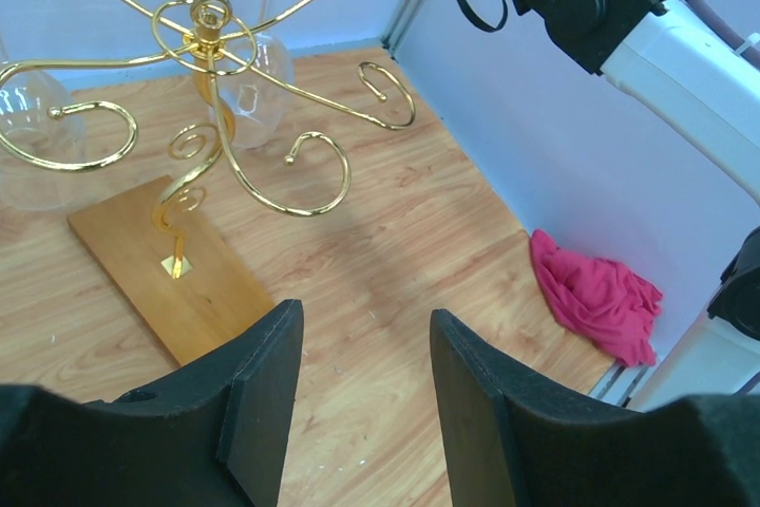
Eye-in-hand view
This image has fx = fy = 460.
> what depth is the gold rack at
approx. 0.250 metres
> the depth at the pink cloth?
approx. 0.707 metres
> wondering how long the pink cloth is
approx. 0.223 metres
